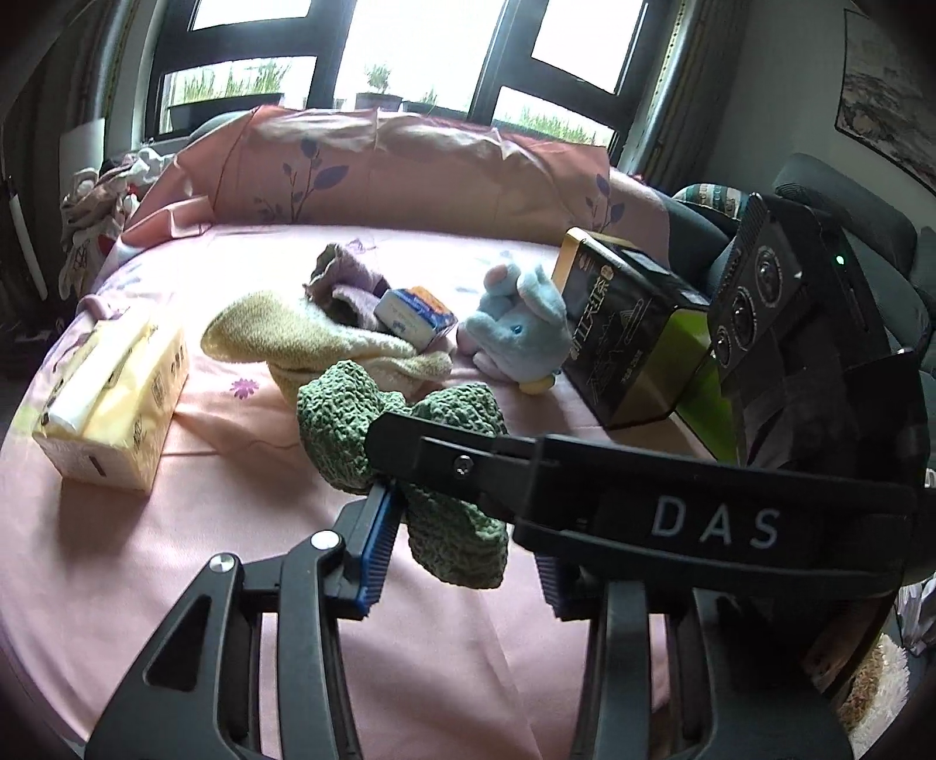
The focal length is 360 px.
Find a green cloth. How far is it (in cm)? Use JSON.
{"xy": [456, 542], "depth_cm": 9.4}
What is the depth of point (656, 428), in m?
0.30
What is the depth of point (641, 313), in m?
0.24
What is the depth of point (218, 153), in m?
0.40
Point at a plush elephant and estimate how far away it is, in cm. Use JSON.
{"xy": [518, 336], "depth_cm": 25.7}
